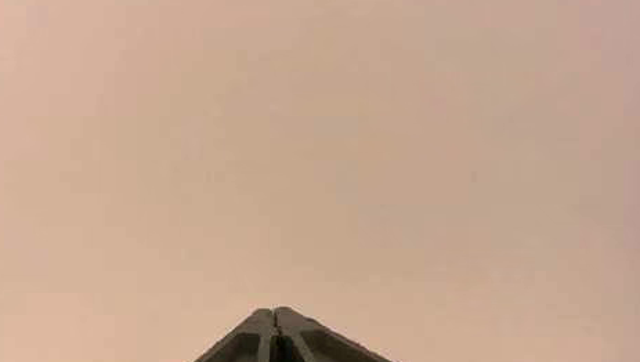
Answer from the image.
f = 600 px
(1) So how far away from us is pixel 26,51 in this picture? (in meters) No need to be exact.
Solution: 0.53 m
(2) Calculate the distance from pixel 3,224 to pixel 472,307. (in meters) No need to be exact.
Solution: 0.51 m
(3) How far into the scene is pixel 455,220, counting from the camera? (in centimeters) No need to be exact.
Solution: 65 cm
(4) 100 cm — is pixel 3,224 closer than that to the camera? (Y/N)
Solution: Y
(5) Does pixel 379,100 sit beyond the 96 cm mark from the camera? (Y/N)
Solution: N
